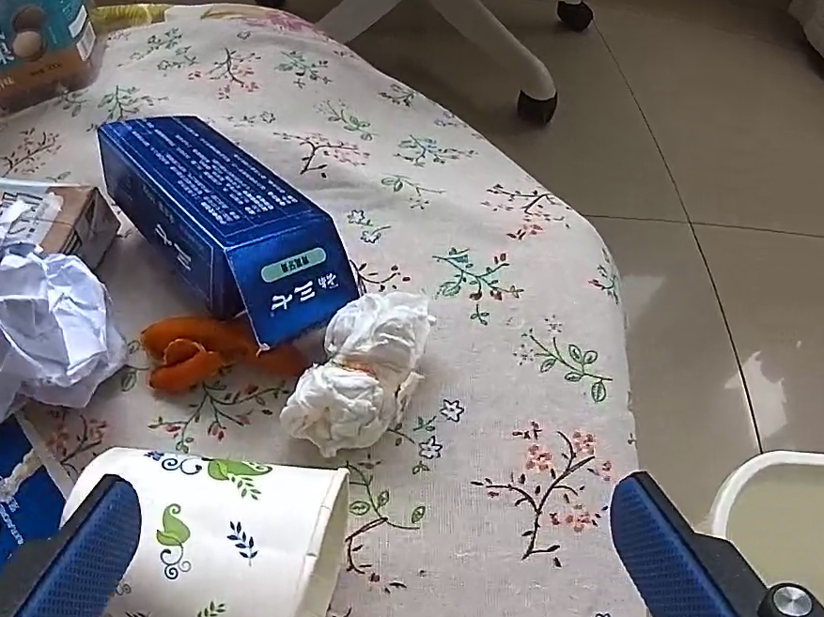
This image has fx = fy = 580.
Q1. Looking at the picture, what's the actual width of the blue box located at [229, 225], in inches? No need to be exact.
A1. 2

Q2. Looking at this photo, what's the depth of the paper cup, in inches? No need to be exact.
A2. 6

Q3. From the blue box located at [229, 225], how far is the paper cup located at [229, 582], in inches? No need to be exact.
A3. 5

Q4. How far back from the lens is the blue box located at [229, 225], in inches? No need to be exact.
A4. 8

